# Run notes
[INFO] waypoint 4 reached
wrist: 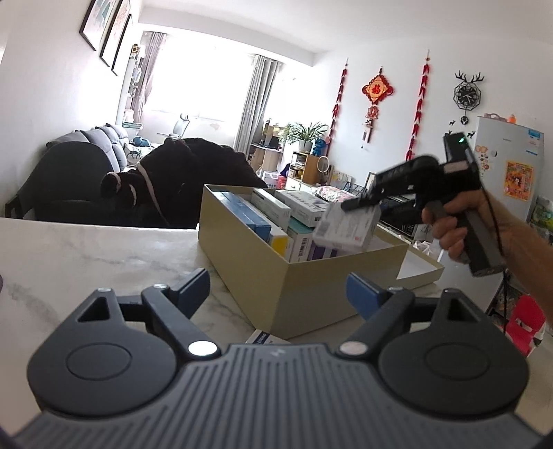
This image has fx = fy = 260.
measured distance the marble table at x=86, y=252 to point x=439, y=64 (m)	2.98
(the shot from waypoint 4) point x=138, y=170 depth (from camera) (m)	0.88
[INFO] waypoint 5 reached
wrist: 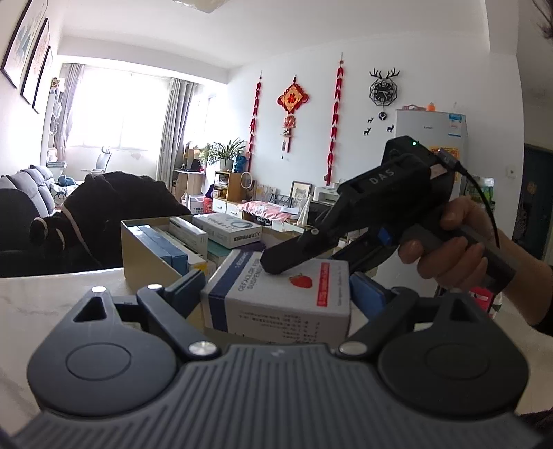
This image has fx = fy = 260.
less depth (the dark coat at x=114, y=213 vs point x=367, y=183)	point x=367, y=183
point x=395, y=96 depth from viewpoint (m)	2.05
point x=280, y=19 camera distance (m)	2.23
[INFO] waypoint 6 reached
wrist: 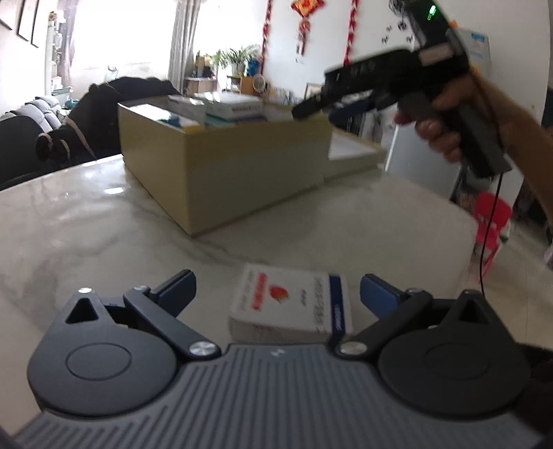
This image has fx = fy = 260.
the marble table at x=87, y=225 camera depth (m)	0.26
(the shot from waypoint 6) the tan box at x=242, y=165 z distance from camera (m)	0.27
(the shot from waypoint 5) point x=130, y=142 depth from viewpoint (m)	4.02
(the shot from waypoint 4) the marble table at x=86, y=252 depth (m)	0.34
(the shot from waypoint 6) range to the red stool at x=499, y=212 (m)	1.22
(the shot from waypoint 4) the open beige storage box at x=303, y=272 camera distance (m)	0.25
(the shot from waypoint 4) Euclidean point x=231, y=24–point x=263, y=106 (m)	1.91
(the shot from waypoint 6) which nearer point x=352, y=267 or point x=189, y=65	point x=352, y=267
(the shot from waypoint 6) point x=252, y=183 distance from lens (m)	0.29
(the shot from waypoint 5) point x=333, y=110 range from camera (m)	2.57
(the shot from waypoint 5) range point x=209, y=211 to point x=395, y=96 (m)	3.02
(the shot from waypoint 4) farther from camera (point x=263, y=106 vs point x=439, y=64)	point x=263, y=106
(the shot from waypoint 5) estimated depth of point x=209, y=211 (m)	3.89
